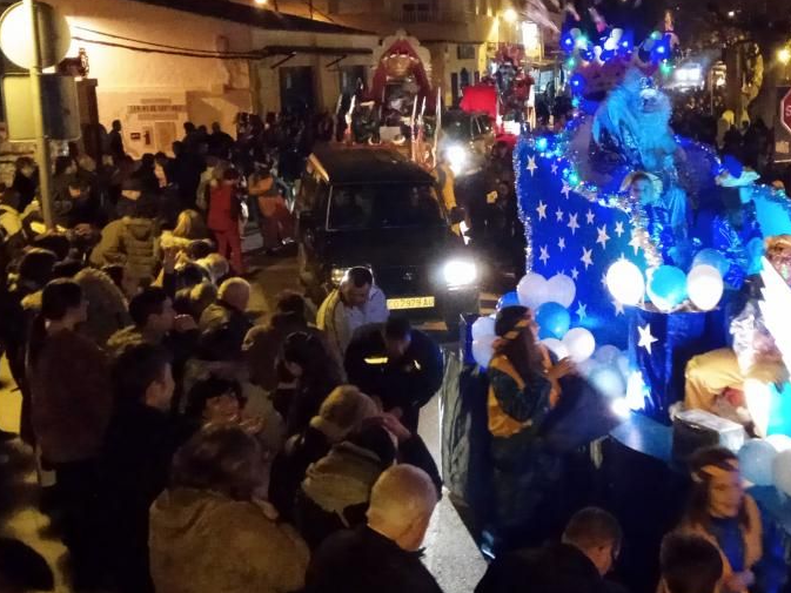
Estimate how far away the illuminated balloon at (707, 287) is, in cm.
675.4
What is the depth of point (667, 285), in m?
6.828
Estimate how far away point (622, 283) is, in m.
7.016
